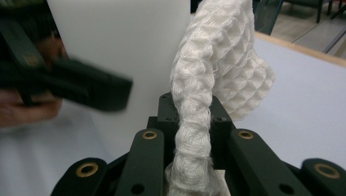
<question>Camera-to-surface at x=230, y=33 range?</question>
<answer>about 0.102 metres</answer>
<question>Camera-to-surface at x=113, y=73 range?</question>
<answer>about 0.123 metres</answer>
<question>Looking at this photo, what's the depth of the surface at x=205, y=88?</question>
<answer>about 0.082 metres</answer>
<question>How far away from the viewer does the surface at x=209, y=174 sit?</question>
<answer>about 0.077 metres</answer>
